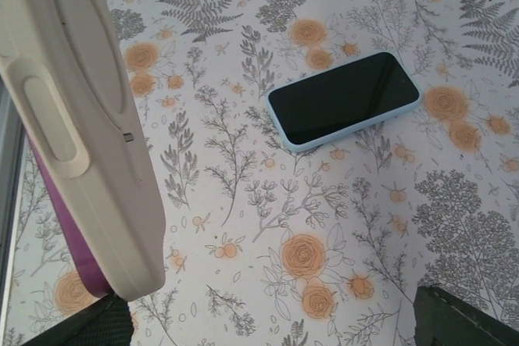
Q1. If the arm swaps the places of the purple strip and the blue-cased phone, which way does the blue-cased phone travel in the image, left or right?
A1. left

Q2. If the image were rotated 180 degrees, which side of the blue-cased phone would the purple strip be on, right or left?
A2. right

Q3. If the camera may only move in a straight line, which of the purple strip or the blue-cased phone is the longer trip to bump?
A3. the blue-cased phone

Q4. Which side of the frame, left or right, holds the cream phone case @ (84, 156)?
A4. left

